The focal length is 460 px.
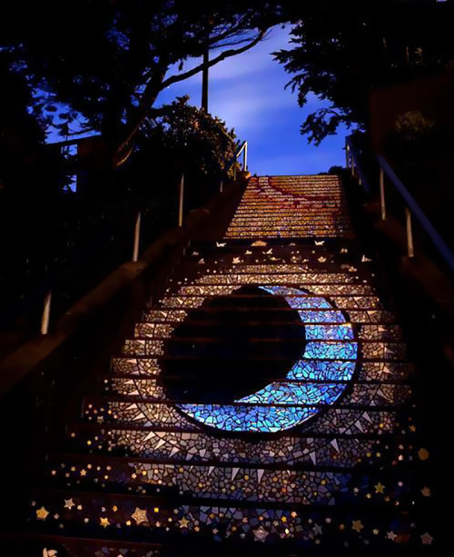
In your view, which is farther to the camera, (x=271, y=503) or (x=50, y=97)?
(x=50, y=97)

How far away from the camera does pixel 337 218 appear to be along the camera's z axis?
297 inches

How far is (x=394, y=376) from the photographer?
3486mm

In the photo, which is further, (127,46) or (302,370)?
(127,46)

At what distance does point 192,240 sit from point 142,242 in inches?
29.4

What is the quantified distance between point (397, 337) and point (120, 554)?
2.60 meters

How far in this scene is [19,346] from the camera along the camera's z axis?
3.19 metres

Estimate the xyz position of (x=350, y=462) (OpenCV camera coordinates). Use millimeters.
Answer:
(799, 1188, 2971)

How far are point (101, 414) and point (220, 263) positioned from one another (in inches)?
96.8

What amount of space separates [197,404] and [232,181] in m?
7.59

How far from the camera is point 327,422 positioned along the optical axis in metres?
3.27

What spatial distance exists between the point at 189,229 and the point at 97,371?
9.17ft

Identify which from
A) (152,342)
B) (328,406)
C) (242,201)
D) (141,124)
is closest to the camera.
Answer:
(328,406)

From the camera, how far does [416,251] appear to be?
14.2 ft

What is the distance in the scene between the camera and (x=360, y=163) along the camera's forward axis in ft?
27.2

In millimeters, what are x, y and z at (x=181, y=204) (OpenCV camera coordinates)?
(-612, -982, 6156)

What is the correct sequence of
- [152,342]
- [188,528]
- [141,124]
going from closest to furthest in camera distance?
[188,528] → [152,342] → [141,124]

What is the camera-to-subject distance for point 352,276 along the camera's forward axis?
479 centimetres

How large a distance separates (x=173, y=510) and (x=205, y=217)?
180 inches

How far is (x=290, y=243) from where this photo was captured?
18.7ft

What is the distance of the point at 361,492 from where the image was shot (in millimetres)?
2793

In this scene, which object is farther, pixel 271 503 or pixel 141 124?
pixel 141 124

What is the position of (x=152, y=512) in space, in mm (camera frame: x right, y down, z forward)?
(-441, 1389, 2744)
